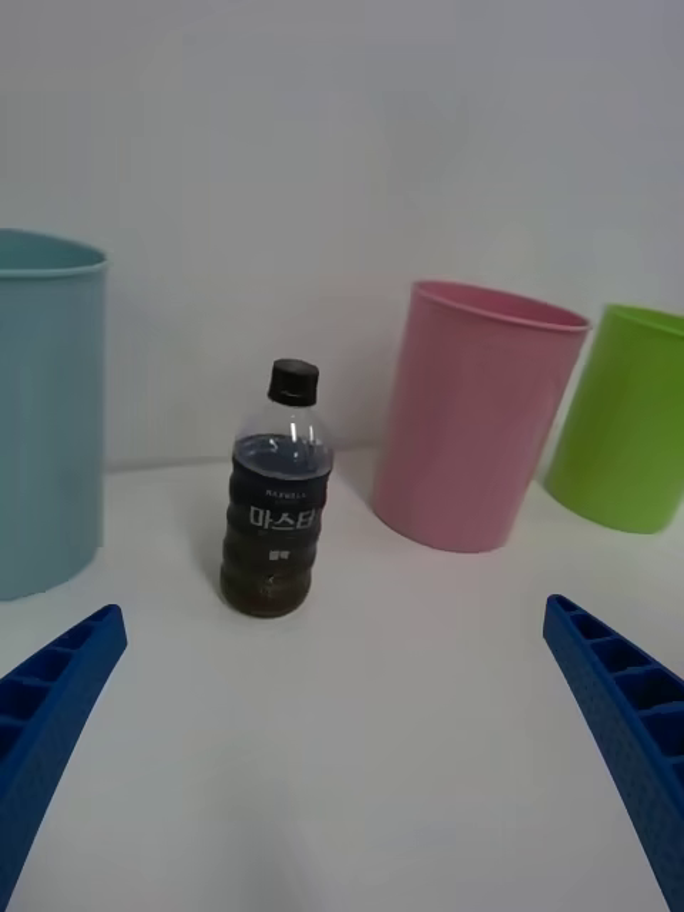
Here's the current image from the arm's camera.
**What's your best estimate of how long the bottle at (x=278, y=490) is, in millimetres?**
~186 mm

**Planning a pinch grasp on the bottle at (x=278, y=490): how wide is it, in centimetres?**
~6.6 cm

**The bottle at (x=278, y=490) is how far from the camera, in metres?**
~0.357 m

